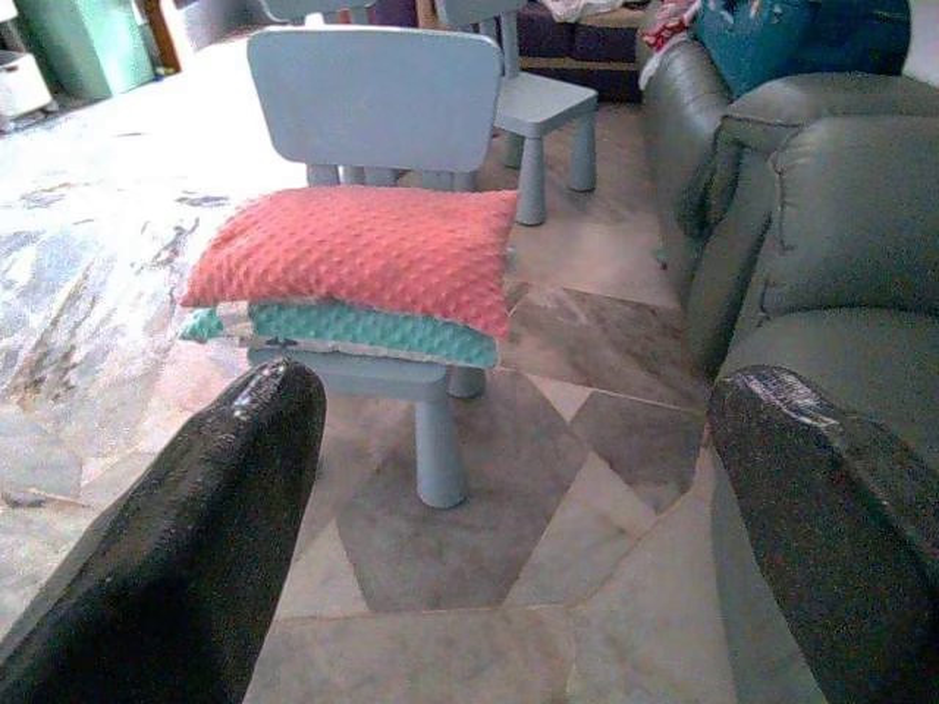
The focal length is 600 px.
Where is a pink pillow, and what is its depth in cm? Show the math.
Location: (399, 250)
Endpoints: (211, 244), (504, 264)
Size in the image = √((504 − 211)² + (264 − 244)²) = 294 px
Real size ≈ 39.8 cm
Depth = focal length × real size ÷ size in the image = 600 × 39.8 ÷ 294 = 81.2 cm
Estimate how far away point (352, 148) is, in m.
0.911
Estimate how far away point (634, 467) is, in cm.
105.9
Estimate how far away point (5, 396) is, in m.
1.220
